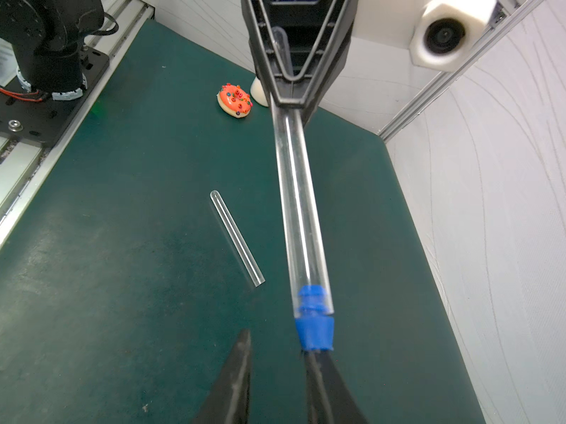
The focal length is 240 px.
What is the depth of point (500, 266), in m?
0.469
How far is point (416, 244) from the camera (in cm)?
61.8
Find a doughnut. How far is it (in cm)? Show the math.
Pixel: (235, 100)
Edge pixels: (221, 89), (248, 113)
Size in the image = sqrt((248 - 221)**2 + (113 - 89)**2) = 36 px
Physical size ~ 7.3 cm
Depth = focal length * physical size / size in the image = 240 * 7.3 / 36 = 48.7 cm
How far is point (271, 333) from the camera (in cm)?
32.2
